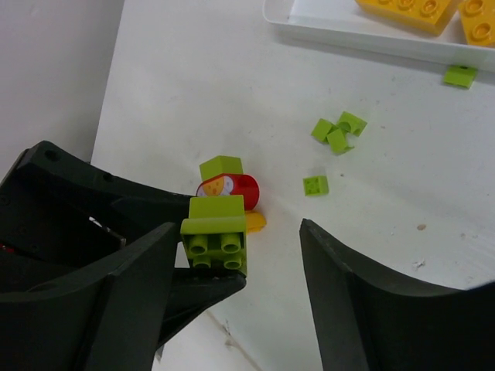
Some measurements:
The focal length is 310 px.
Q: If the yellow brick at <428, 15> were moved to the other side of the tiny lime-green plastic brick at <315, 185>, which way would it travel in the picture, left or right?
A: left
Q: Which direction word would guide someone correctly about where the tiny lime-green plastic brick at <315, 185> is relative to the yellow brick at <428, 15>, right or left?
A: left
Q: With pixel x increasing to the right, is the tray at <336, 22>'s x-coordinate minus the image centre's x positive or negative?
A: positive
Q: If detections are sorted by top-left-origin y in descending order, which comes first, the yellow brick at <428, 15> or the tiny lime-green plastic brick at <315, 185>?
A: the tiny lime-green plastic brick
Q: Which way should a virtual pan shift the view, left or right, so that the tray at <336, 22> drifts toward the edge?
A: left
